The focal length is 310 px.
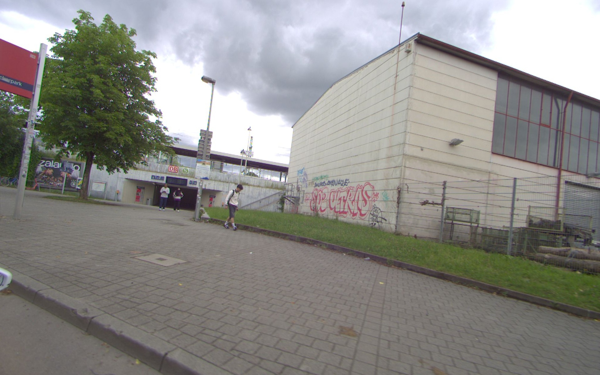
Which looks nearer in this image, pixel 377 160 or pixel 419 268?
pixel 419 268

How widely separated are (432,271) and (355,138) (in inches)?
493

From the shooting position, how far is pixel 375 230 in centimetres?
1323

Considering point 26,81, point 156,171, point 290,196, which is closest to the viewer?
point 26,81

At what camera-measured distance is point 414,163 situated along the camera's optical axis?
546 inches

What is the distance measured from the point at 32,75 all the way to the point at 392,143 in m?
12.9

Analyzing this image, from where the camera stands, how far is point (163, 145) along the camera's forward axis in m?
19.3

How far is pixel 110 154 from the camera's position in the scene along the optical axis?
60.1ft

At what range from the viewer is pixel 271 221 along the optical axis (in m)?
12.6

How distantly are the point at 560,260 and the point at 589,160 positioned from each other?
45.8 ft

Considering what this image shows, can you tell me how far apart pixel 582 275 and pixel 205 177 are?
12.6m

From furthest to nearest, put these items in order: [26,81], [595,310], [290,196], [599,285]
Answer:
[290,196]
[26,81]
[599,285]
[595,310]

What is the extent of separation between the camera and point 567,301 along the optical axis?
5317 mm

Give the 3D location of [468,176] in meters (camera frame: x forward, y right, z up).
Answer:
(14.84, 8.03, 0.90)

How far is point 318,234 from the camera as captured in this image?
32.4 feet

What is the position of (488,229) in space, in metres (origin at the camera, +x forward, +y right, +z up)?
(13.26, 8.06, -1.40)

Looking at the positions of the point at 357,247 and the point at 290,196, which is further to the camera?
the point at 290,196

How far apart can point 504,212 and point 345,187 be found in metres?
8.35

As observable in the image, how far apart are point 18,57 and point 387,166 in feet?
43.4

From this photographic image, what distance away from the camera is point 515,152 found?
15949 mm

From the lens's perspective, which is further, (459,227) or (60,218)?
(459,227)

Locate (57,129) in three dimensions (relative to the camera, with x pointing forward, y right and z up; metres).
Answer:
(16.19, -12.83, 3.36)

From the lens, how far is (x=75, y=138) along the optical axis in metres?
19.2
